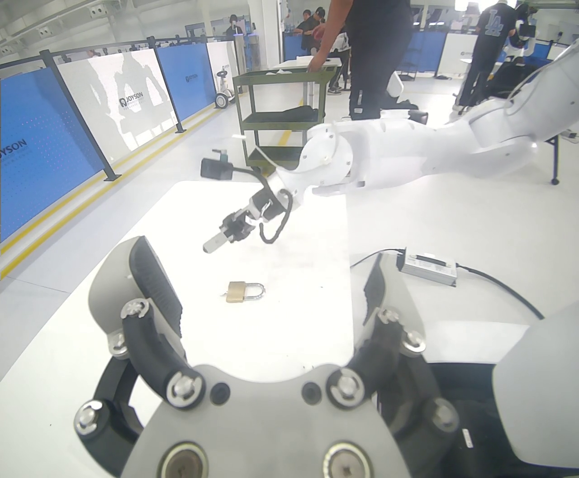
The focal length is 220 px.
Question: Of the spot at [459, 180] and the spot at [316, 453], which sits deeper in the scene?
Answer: the spot at [459, 180]

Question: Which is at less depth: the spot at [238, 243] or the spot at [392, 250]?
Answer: the spot at [238, 243]

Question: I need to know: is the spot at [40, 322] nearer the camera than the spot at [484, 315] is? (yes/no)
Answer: no

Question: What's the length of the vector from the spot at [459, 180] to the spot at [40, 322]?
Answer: around 3.191 m

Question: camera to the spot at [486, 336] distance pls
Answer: around 0.563 m

